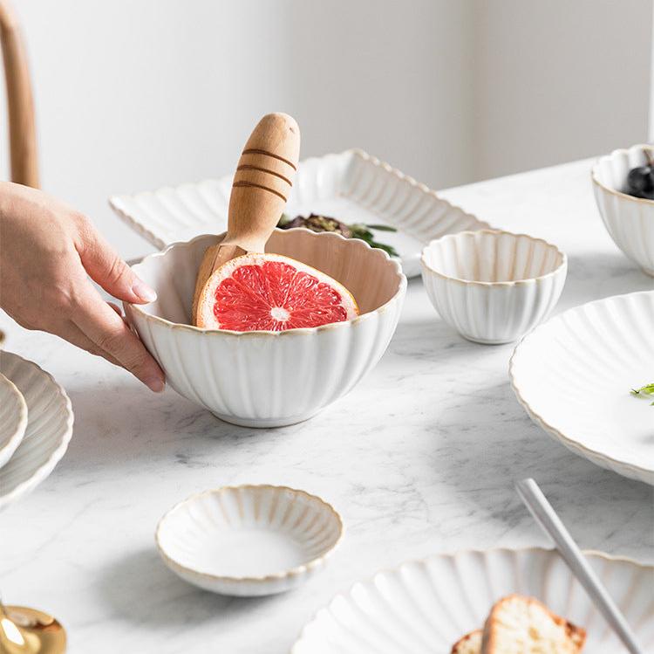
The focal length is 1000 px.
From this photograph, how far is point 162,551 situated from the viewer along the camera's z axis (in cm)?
63

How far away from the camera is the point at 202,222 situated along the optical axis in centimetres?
129

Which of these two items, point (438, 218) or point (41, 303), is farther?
point (438, 218)

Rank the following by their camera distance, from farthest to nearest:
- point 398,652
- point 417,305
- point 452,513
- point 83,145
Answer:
point 83,145
point 417,305
point 452,513
point 398,652

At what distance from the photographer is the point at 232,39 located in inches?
99.6

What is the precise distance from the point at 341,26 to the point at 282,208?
1.91 meters

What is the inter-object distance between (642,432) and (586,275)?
386 millimetres

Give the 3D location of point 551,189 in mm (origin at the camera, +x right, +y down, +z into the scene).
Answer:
(311, -191, 1390)

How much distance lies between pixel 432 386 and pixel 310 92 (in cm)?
192

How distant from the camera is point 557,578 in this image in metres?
0.58

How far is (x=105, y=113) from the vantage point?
2.48 metres

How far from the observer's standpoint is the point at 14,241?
0.79 metres

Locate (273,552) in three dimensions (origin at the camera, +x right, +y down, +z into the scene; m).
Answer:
(-0.03, 0.14, 0.64)

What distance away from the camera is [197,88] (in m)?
2.55

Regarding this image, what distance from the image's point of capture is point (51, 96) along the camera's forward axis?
7.89 ft

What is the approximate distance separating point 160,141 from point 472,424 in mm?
1915

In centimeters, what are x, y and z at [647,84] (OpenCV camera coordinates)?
(73, -55, 228)

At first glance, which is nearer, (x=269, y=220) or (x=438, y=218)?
(x=269, y=220)

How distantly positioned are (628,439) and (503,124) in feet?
7.12

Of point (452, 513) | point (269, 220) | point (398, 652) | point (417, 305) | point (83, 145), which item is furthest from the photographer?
point (83, 145)

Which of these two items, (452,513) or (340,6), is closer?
(452,513)

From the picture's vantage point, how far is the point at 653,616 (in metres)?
0.55

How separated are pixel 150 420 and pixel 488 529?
31 centimetres
